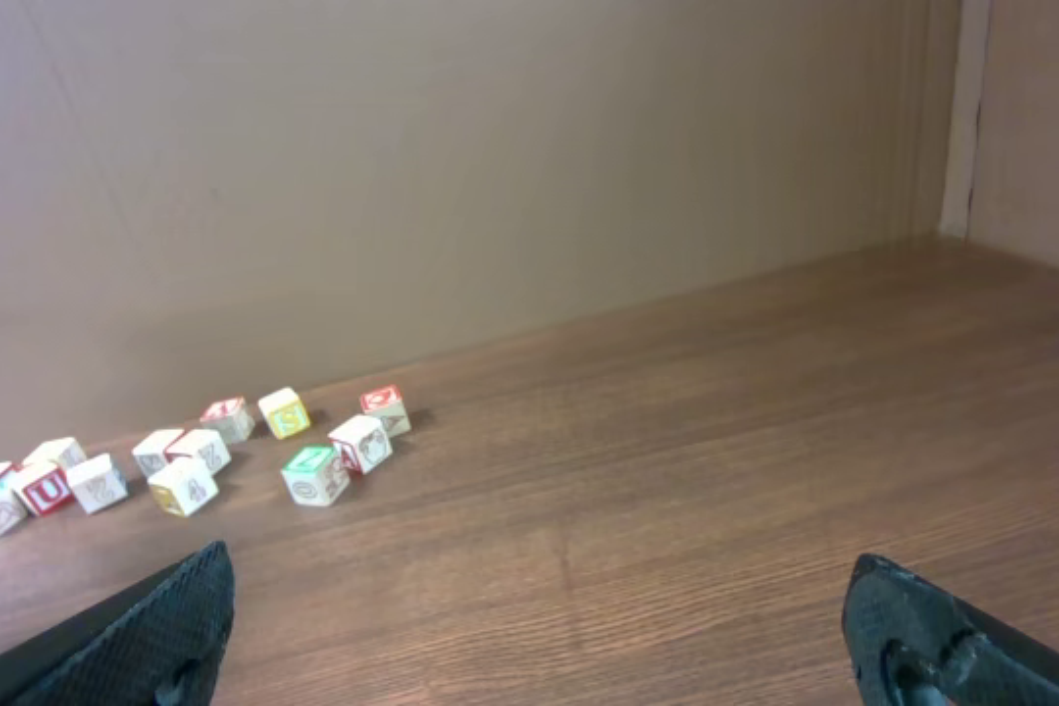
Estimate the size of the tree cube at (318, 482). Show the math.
True size ≈ 4.1 cm
Edges: (303, 450), (328, 504)
Size in the image = sqrt((328 - 303)^2 + (504 - 450)^2) = 60 px
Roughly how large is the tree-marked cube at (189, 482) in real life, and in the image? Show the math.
True size ≈ 4.1 cm
Edges: (158, 503), (207, 471)
Size in the image = sqrt((207 - 158)^2 + (503 - 471)^2) = 59 px
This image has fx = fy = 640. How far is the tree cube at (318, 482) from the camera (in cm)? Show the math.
Depth = focal length * true size / size in the image = 640 * 4.1 / 60 = 43.7 cm
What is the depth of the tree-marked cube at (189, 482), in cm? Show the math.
Depth = focal length * true size / size in the image = 640 * 4.1 / 59 = 44.5 cm
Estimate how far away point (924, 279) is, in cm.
56.8
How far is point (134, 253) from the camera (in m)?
0.548
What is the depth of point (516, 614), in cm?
32.2
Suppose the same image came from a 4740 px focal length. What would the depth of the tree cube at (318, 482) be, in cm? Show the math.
Depth = focal length * true size / size in the image = 4740 * 4.1 / 60 = 323.9 cm
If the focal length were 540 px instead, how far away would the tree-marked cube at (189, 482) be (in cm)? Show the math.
Depth = focal length * true size / size in the image = 540 * 4.1 / 59 = 37.5 cm
